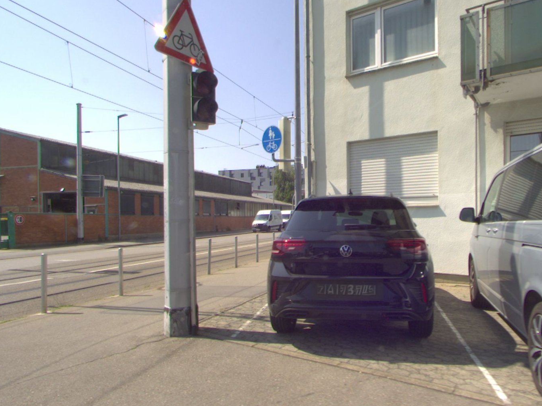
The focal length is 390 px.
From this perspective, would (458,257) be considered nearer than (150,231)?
Yes

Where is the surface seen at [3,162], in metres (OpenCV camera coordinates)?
(-21.58, -3.08, 34.84)

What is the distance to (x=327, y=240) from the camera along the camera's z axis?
3758mm

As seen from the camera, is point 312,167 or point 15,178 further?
point 15,178

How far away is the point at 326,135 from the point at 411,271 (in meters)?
5.73

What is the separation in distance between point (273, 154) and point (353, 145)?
1780 mm

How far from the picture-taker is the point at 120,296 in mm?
7717

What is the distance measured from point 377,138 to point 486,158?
2.18 metres

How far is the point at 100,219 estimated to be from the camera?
3034 centimetres

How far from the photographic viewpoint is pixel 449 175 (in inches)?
282

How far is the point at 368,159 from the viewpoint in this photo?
8.33 m

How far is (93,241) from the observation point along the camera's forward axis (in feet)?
95.7

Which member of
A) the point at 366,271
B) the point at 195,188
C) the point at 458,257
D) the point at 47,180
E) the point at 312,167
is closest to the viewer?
the point at 366,271

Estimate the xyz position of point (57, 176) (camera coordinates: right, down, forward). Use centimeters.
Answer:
(-1643, -194, 3278)

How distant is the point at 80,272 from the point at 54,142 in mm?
26443

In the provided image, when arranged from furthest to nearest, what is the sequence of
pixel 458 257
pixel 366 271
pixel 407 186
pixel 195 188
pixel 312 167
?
pixel 312 167, pixel 407 186, pixel 458 257, pixel 195 188, pixel 366 271

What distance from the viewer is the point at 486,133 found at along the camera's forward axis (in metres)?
6.79

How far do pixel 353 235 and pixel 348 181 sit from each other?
4.95 m

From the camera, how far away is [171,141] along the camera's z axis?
15.1 ft

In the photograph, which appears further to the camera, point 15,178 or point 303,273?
point 15,178

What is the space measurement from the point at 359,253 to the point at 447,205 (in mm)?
4390

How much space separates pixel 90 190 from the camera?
28.5 meters

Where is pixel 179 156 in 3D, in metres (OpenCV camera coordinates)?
(-1.02, -0.51, 4.62)
